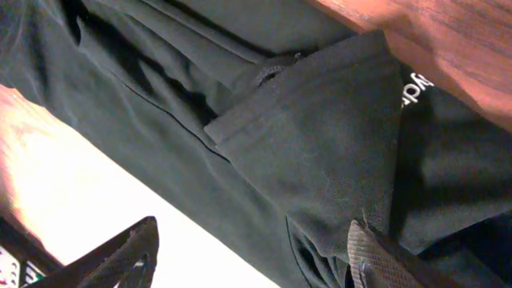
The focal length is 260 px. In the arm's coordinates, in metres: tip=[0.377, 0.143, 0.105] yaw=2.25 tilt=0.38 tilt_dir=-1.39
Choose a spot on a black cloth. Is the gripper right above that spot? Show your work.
Black cloth: at (321, 152)
Going straight down, the gripper lands at: (292, 173)
Error right in the picture ≈ 0.016 m
Error up in the picture ≈ 0.015 m
Picture right, in the arm's axes = (cos(yaw), sin(yaw)) = (cos(2.25), sin(2.25)) = (-0.628, 0.778)
Picture up, in the arm's axes = (-sin(yaw), cos(yaw)) = (-0.778, -0.628)
Move = error right · picture right + error up · picture up = 0.016 · (-0.628, 0.778) + 0.015 · (-0.778, -0.628) = (-0.022, 0.003) m
Goal = tip + move = (0.377, 0.143) + (-0.022, 0.003) = (0.355, 0.146) m
Distance to move = √((-0.022)² + 0.003²) = 0.022 m
Lined up (within 0.02 m)? 0.022 ≥ 0.02, so no
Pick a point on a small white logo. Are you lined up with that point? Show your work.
Small white logo: at (414, 86)
Going straight down, the gripper lands at: (292, 173)
Error right in the picture ≈ 0.066 m
Error up in the picture ≈ 0.052 m
Picture right, in the arm's axes = (cos(yaw), sin(yaw)) = (cos(2.25), sin(2.25)) = (-0.628, 0.778)
Picture up, in the arm's axes = (-sin(yaw), cos(yaw)) = (-0.778, -0.628)
Move = error right · picture right + error up · picture up = 0.066 · (-0.628, 0.778) + 0.052 · (-0.778, -0.628) = (-0.082, 0.019) m
Goal = tip + move = (0.377, 0.143) + (-0.082, 0.019) = (0.295, 0.162) m
Distance to move = √((-0.082)² + 0.019²) = 0.084 m
Lined up (within 0.02 m)? 0.084 ≥ 0.02, so no
